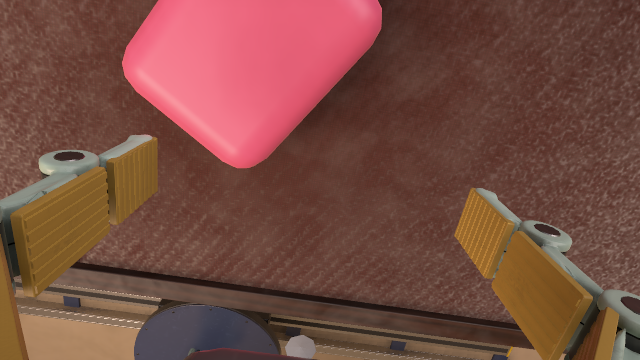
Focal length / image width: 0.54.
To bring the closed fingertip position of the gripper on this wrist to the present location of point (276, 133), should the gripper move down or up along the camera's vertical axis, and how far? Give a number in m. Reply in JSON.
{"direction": "up", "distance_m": 0.040}

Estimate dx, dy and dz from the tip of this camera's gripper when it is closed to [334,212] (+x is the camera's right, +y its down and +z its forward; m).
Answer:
(0.021, 0.034, 0.215)

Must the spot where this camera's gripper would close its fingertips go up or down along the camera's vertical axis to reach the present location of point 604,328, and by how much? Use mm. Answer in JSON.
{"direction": "down", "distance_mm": 39}

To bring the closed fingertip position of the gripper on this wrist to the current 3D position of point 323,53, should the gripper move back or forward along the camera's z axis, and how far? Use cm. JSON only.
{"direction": "forward", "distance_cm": 3.5}

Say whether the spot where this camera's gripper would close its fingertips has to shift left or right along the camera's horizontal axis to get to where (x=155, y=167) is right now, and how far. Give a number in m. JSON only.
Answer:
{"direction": "left", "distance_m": 0.087}

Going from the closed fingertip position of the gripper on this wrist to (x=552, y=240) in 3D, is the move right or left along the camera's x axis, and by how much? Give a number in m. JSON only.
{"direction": "right", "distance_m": 0.104}

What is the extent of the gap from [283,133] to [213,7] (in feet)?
0.315

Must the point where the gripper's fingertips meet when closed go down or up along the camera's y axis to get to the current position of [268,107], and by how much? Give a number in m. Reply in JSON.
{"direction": "up", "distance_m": 0.056}

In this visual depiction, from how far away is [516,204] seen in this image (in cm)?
41.4

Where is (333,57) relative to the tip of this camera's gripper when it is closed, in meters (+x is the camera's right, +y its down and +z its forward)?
(0.013, -0.088, 0.038)

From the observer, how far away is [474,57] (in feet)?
1.160

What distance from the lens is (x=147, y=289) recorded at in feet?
1.475

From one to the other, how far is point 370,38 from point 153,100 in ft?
0.531

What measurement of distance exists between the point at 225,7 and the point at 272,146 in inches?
3.95

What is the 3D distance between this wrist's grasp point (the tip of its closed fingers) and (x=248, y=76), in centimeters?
9.8

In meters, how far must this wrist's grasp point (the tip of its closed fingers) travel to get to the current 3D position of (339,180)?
0.201

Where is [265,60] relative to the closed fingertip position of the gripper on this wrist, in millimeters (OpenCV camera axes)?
(-33, -86, 37)

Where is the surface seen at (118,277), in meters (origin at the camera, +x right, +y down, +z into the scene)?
(-0.251, 0.121, 0.443)

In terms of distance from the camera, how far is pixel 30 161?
0.398m

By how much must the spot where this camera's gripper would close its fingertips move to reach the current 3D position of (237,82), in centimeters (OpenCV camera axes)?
(-5.4, -7.3, 4.2)
